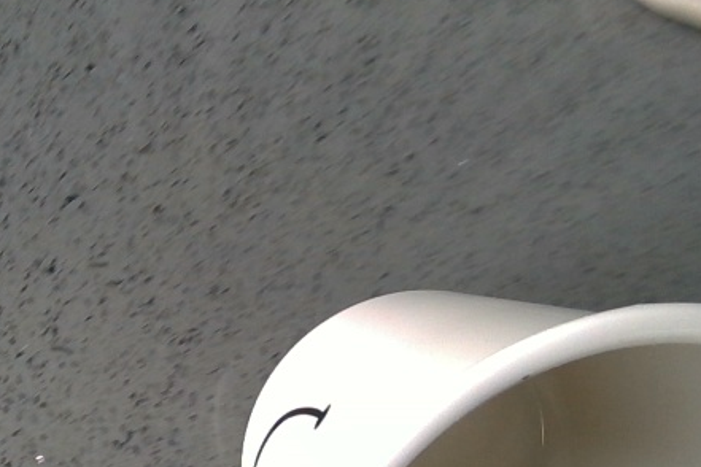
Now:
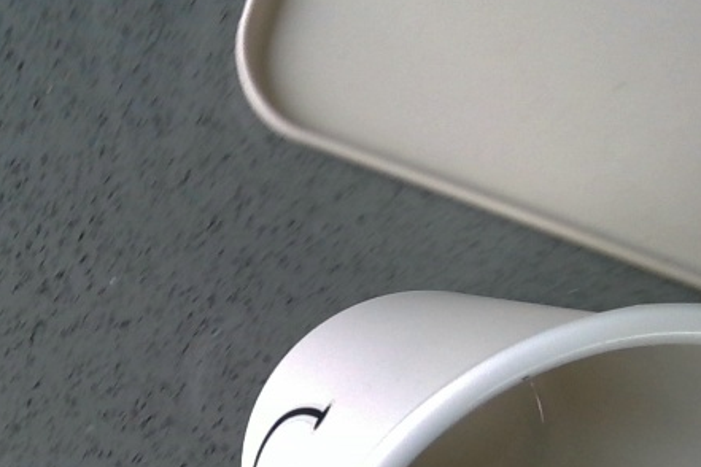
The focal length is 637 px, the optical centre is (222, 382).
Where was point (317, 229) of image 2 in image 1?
[675, 110]
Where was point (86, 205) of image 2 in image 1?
[442, 83]
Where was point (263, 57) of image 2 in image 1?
out of view
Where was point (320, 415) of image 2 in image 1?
moved
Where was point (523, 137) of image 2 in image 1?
out of view
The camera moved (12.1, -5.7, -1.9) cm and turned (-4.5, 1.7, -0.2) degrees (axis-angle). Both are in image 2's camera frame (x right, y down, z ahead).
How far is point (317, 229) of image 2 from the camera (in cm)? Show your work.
In image 1: (675, 110)
Lens distortion: small
Without the rotation = (675, 110) rotated by (4.5, -1.7, 0.2) degrees = (664, 57)
Shift in x = 664 - 317 = 347 px
Pixels from centre = 664 - 222 = 442 px
Depth = (focal length * move right - pixels from centre * move ahead) / shift = (637 * 12.1 - 442 * (-1.9)) / 347 = (7707.7 - (-839.8)) / 347 = 8547.5 / 347 = 24.6 cm
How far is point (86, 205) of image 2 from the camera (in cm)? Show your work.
In image 1: (442, 83)
Lens distortion: small
Without the rotation = (442, 83) rotated by (4.5, -1.7, 0.2) degrees = (431, 24)
Shift in x = 431 - 86 = 345 px
Pixels from centre = 431 - 222 = 209 px
Depth = (focal length * move right - pixels from centre * move ahead) / shift = (637 * 12.1 - 209 * (-1.9)) / 345 = (7707.7 - (-397.1)) / 345 = 8104.8 / 345 = 23.5 cm
